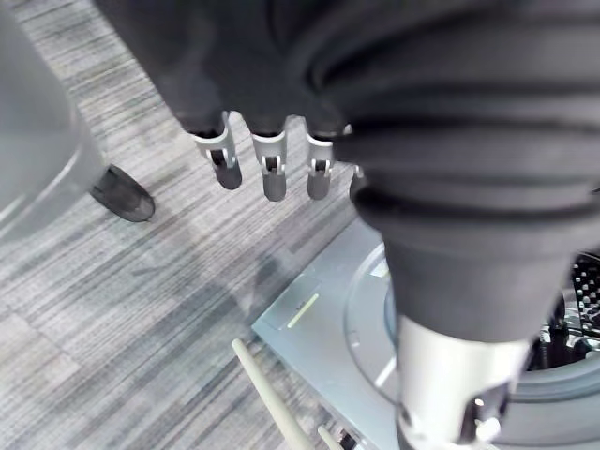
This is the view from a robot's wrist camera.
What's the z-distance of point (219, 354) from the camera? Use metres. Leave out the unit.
0.647
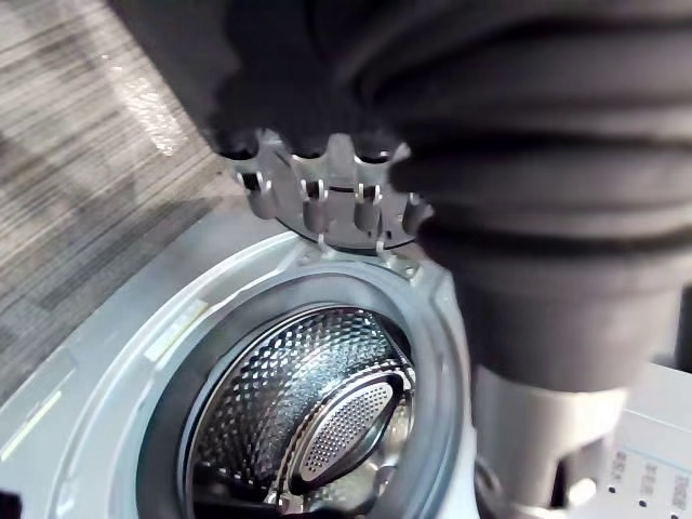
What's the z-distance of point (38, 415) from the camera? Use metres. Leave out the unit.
0.411
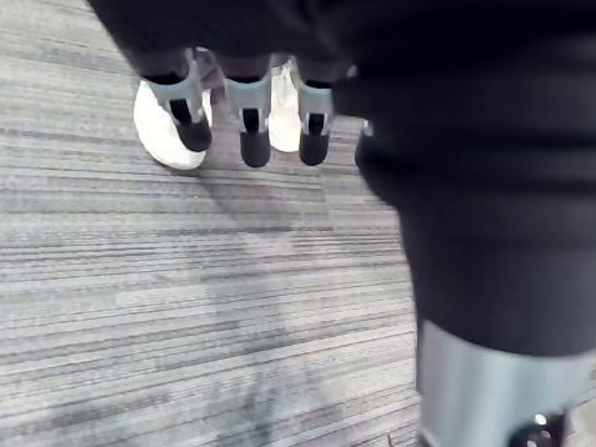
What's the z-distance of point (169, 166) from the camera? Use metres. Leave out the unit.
0.541
